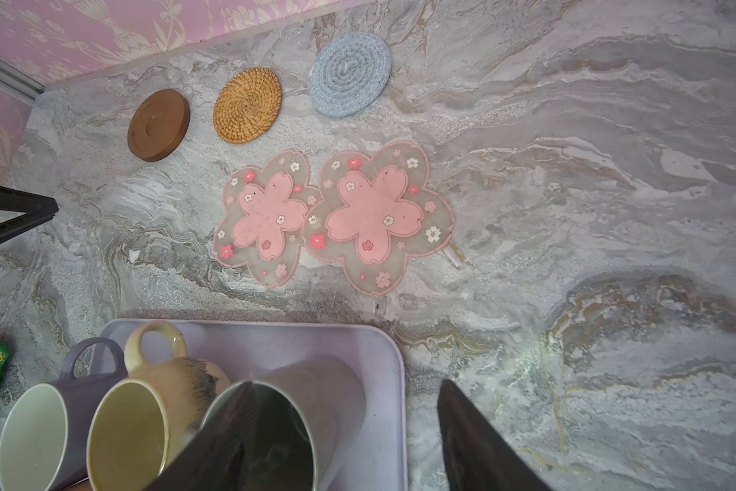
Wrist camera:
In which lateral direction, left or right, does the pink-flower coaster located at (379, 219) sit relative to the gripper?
right
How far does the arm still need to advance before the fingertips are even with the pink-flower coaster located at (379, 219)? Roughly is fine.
20 centimetres
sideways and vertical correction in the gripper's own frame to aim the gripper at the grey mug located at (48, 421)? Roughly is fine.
left by 29 centimetres / down by 18 centimetres
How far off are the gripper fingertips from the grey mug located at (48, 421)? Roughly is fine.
36 centimetres
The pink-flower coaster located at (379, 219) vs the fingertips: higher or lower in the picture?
higher
